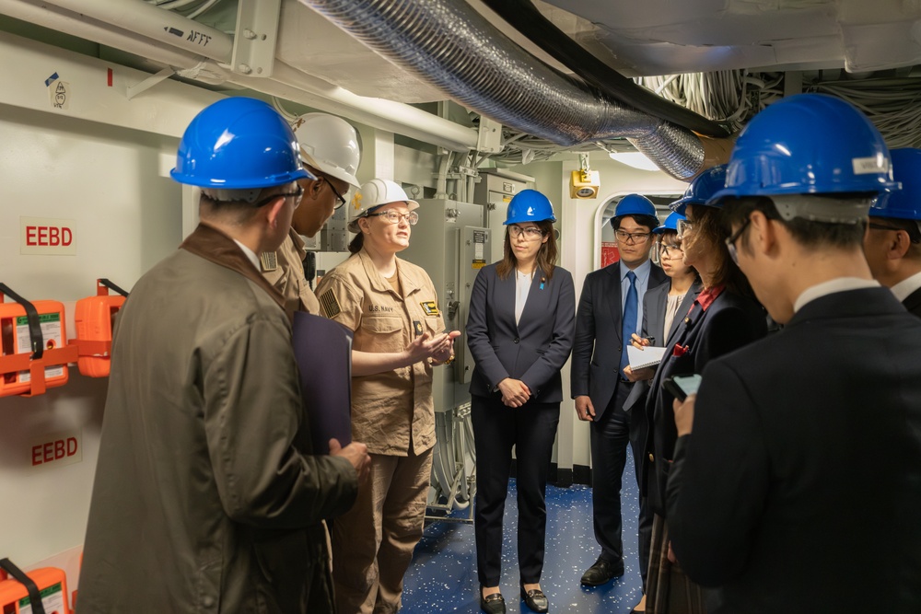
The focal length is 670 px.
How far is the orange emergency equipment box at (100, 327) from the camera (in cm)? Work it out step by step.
Opposite edges: (106, 278), (84, 376)
True size ≈ 31.6 cm
Size in pixels = √((106 − 84)² + (376 − 278)²) = 100 px
Distance from the camera = focal length × true size / size in pixels = 670 × 31.6 / 100 = 211.7 cm
